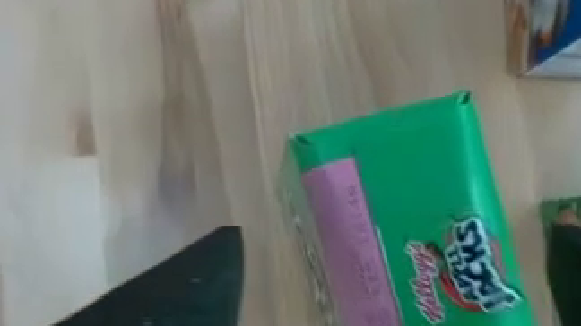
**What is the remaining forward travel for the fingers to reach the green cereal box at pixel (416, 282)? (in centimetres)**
0.7 cm

